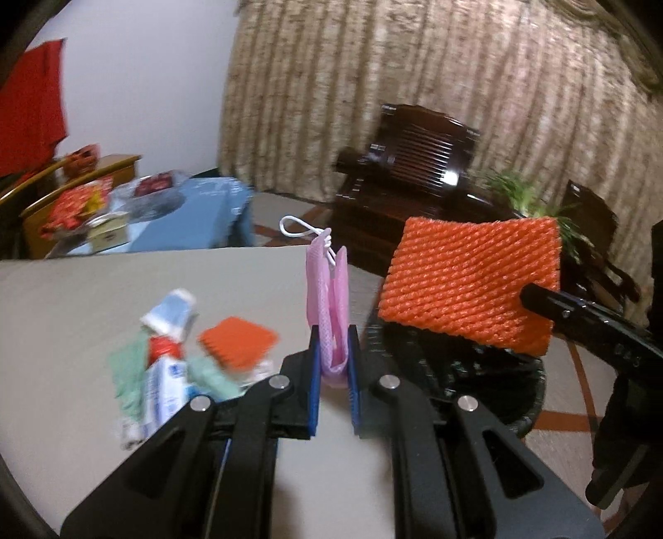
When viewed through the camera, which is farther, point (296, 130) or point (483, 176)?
point (296, 130)

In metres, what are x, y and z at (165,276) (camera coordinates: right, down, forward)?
(-0.331, 0.007, 0.423)

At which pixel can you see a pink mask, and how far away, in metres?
[327,299], 0.127 metres

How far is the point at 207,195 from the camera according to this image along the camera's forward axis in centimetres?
77.4

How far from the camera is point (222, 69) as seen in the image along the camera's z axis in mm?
1666

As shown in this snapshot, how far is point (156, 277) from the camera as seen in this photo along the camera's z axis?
1.357 ft

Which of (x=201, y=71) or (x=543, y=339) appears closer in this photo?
(x=543, y=339)

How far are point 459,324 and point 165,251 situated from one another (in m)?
0.569

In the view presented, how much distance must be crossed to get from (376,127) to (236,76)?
1471 mm

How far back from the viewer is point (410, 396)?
0.072 metres

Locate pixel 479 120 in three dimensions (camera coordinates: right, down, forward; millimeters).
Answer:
(1084, -1140, 1428)

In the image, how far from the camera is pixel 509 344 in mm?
149

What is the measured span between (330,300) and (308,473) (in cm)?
22.3

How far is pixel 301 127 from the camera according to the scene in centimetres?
191.7

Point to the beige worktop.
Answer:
(83, 299)

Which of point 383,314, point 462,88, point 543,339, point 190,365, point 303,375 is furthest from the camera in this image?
point 462,88

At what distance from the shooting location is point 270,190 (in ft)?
7.454

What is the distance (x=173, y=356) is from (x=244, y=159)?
2.345 m

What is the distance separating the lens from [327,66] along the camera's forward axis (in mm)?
1583
